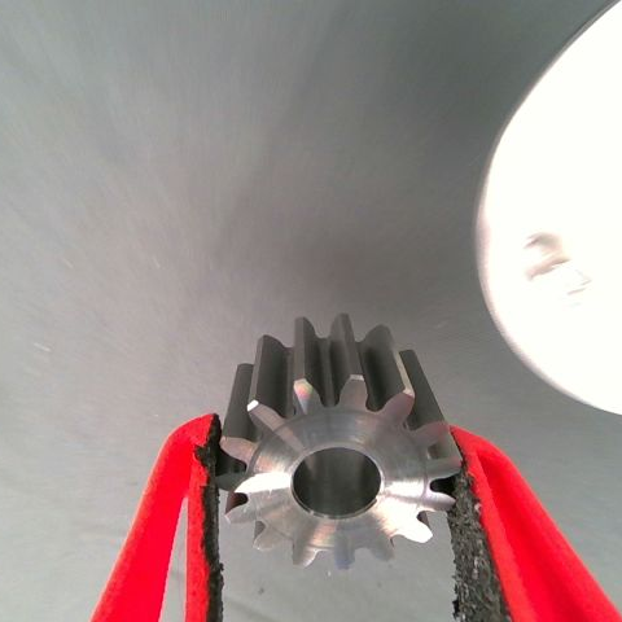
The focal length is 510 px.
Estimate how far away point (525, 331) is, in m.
0.158
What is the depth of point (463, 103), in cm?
14.0
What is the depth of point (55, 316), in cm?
18.5
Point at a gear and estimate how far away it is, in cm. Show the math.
Pixel: (342, 447)
Edge pixels: (276, 339), (375, 556)
Apparent size = sqrt((375 - 276)**2 + (556 - 339)**2) = 239 px
Real size ~ 4.3 cm
Distance from the camera = focal length * real size / apparent size = 510 * 4.3 / 239 = 9.2 cm
